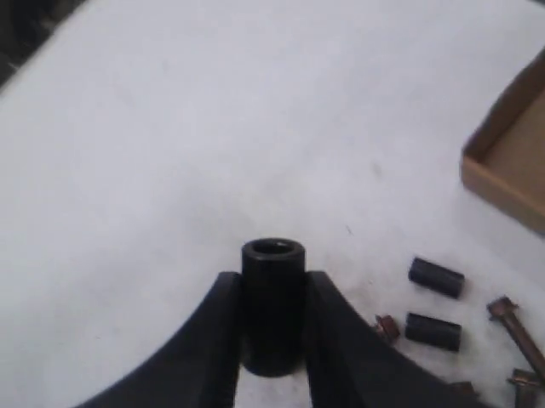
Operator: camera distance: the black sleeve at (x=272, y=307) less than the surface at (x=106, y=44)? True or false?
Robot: True.
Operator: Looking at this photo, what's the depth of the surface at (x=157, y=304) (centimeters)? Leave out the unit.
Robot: 39.4
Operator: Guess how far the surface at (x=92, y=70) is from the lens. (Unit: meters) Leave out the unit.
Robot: 0.588
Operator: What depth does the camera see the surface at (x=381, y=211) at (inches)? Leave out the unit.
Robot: 13.7
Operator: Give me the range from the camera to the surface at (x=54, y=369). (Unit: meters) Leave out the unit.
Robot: 0.408
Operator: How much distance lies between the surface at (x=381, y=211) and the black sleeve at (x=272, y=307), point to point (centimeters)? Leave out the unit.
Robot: 25.5
